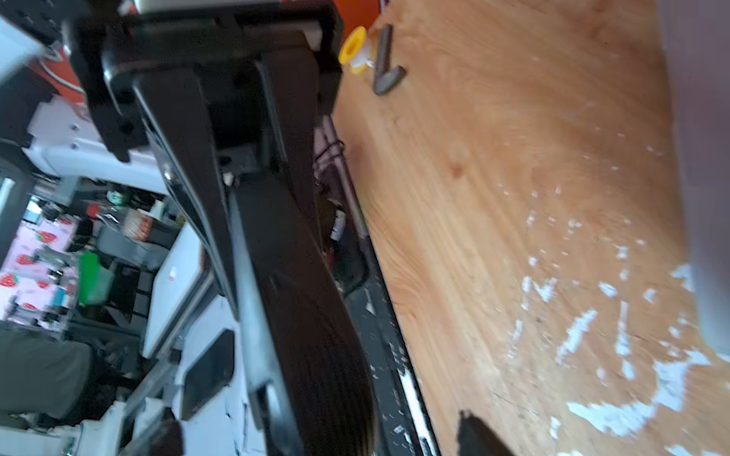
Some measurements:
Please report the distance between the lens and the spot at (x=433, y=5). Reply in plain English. I'd say 50.2 cm.
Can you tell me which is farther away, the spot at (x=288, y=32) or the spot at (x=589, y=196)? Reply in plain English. That would be the spot at (x=589, y=196).
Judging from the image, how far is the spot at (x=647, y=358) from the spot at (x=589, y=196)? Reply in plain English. roughly 10.1 cm
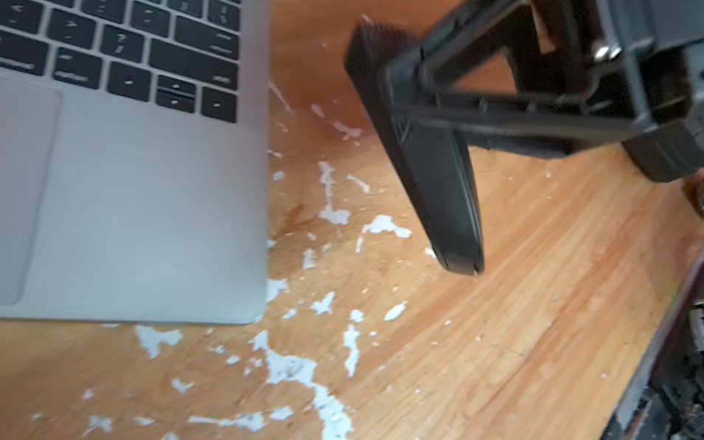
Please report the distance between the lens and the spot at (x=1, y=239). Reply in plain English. I'd say 19.5 cm.
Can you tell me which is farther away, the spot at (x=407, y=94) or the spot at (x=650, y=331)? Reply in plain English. That would be the spot at (x=650, y=331).
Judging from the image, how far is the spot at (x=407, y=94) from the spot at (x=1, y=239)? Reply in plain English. roughly 15.0 cm
